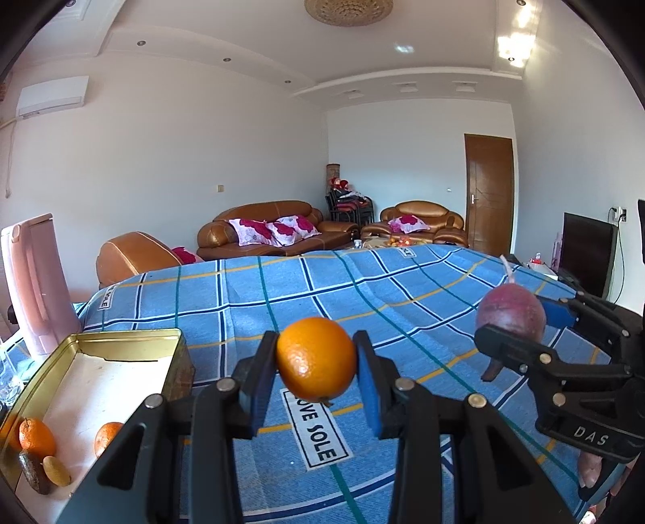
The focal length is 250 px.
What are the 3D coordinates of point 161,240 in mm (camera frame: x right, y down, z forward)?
(-1589, -364, 2182)

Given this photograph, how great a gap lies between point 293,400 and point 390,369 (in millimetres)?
156

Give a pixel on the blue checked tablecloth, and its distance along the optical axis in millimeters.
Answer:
(282, 298), 400 millimeters

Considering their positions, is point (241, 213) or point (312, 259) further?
point (241, 213)

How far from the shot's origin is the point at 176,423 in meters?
0.060

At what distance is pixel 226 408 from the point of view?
6.8 centimetres

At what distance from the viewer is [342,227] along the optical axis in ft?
11.557

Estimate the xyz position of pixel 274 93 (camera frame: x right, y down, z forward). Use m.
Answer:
(-0.629, -2.801, 2.993)

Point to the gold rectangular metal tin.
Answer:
[133,339]

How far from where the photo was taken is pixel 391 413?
6.8 centimetres

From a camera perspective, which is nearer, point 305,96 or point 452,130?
point 452,130

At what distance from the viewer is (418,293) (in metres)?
0.411

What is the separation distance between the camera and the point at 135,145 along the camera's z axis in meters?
1.679

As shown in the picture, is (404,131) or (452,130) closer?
(452,130)

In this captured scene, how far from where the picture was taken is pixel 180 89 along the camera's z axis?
1.850m

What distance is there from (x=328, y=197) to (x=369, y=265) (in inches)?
153.71

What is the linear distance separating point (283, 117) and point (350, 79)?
1.243 meters

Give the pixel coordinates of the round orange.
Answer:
(317, 362)

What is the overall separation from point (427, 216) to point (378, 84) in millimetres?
2282

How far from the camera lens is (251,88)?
2.643 m
